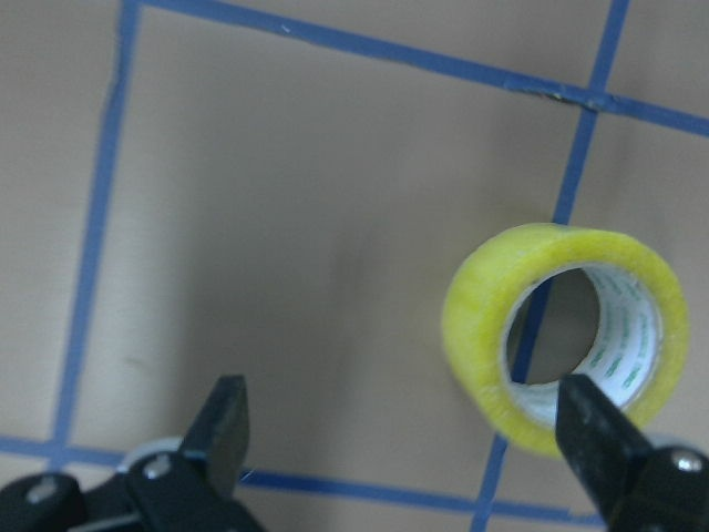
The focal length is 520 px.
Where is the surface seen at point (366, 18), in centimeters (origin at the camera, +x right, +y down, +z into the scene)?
(0.1, -12.4, 26.0)

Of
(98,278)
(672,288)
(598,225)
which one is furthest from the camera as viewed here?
(598,225)

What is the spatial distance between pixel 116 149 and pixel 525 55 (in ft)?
0.704

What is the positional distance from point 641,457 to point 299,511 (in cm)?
23.4

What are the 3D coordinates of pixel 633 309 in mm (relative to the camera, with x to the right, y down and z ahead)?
(138, 23, 264)

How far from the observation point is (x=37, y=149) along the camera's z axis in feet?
0.836

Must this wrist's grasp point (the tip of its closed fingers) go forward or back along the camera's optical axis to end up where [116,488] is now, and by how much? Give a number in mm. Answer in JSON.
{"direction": "back", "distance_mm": 62}

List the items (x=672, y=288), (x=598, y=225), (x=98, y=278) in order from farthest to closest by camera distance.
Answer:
(x=598, y=225), (x=98, y=278), (x=672, y=288)

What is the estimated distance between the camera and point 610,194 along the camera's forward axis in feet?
0.942

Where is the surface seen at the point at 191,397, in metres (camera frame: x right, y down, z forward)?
(-0.093, 0.072, 0.280)

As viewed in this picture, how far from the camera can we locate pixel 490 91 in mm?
273

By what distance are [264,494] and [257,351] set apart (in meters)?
0.083

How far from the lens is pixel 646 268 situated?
0.792ft

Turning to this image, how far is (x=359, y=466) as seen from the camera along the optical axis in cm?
29.5

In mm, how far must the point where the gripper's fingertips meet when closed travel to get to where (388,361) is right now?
130

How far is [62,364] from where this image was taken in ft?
0.888

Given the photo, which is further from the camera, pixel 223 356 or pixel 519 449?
pixel 519 449

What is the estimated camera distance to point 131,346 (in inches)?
10.75

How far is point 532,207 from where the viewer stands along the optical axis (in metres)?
0.284

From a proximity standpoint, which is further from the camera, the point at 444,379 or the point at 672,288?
the point at 444,379

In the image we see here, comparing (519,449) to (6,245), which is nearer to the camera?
(6,245)

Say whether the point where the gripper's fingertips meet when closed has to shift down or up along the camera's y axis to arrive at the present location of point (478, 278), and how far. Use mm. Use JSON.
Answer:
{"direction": "up", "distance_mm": 31}

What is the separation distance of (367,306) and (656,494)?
0.201 meters

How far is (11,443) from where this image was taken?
27.4 centimetres

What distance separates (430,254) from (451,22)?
12.0cm

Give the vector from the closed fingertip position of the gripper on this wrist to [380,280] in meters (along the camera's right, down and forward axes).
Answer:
(-0.002, -0.030, 0.122)
